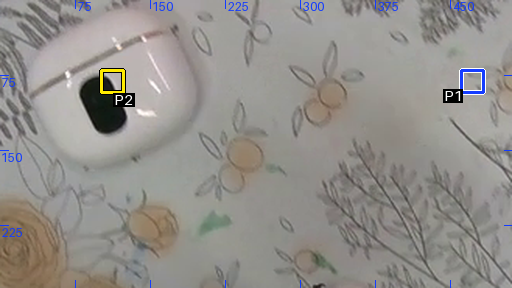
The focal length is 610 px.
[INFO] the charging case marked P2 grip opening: 2.1 inches.
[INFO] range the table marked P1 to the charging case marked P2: 4.5 inches.
